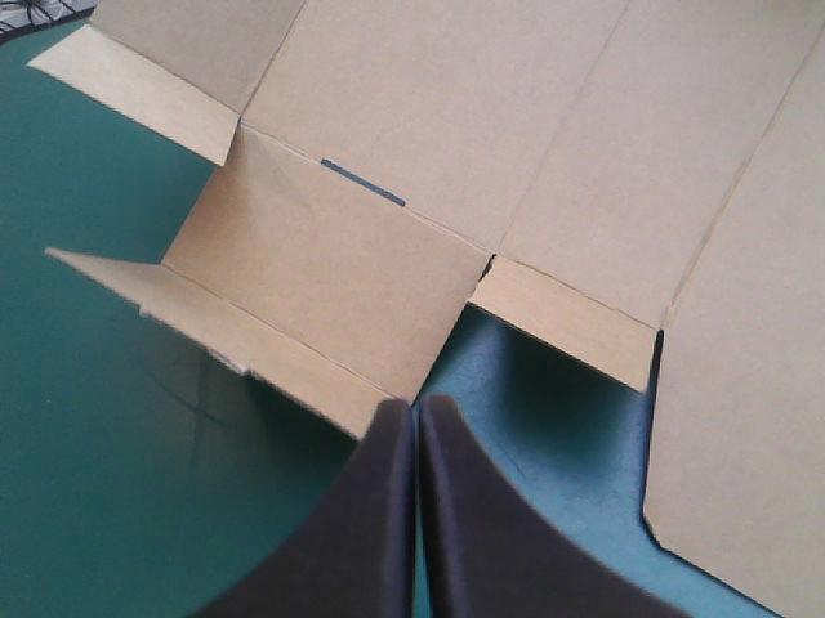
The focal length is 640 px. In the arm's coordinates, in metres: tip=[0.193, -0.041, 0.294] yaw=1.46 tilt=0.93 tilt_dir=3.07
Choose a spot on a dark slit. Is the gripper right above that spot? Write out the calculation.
Dark slit: at (362, 182)
Spot straight below the gripper: (442, 595)
Gap right in the picture ~ -0.035 m
Gap up in the picture ~ 0.219 m
Picture right, in the arm's axes = (cos(yaw), sin(yaw)) = (cos(1.46), sin(1.46)) = (0.111, 0.994)
Picture up, in the arm's axes = (-sin(yaw), cos(yaw)) = (-0.994, 0.111)
Move = gap right * picture right + gap up * picture up = -0.035 * (0.111, 0.994) + 0.219 * (-0.994, 0.111) = (-0.222, -0.010) m
New position = tip + move = (0.193, -0.041) + (-0.222, -0.010) = (-0.029, -0.051) m
Distance to move = sqrt((-0.222)**2 + (-0.010)**2) = 0.222 m
Lined up (within 0.02 m)? 0.222 >= 0.02, so no
